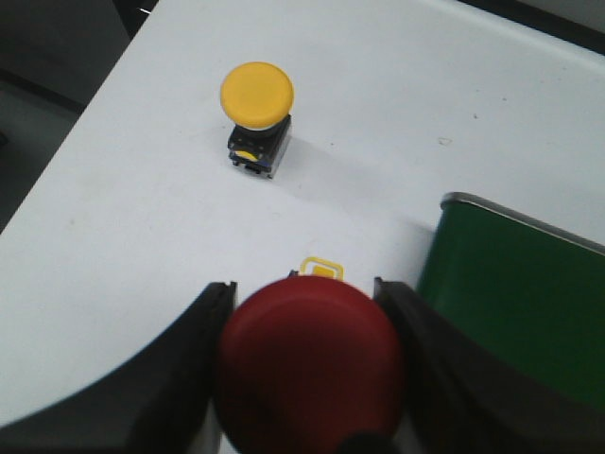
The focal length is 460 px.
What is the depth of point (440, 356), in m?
0.083
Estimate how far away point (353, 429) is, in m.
0.088
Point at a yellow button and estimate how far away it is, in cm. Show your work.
Position in the image: (257, 90)
Opposite edges: (220, 95), (293, 95)
Size in the image = 293 - 220 = 73 px
Physical size ≈ 3.7 cm
Depth = focal length * physical size / size in the image = 460 * 3.7 / 73 = 23.3 cm
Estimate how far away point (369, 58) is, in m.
0.339
